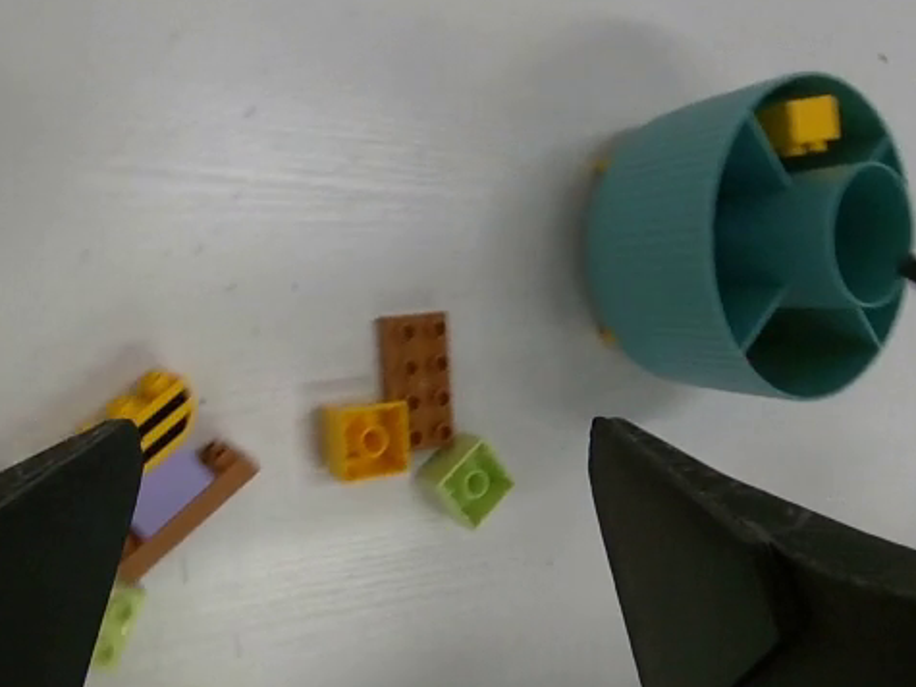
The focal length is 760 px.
Which of the yellow lego at (365, 437) or the purple brick at (172, 485) would come nearer the other if slid leftward in the camera's view? Answer: The yellow lego.
Taking error as where the robot ended minus where it should be, in image x increasing rightward: if it should be at the purple brick at (172, 485) but ended at the yellow lego at (365, 437), is the error positive or negative? Answer: Positive.
If the camera pans right, does the teal divided bowl at (741, 265) leave the frame earlier or later than whatever is at the centre right now? Answer: Later.
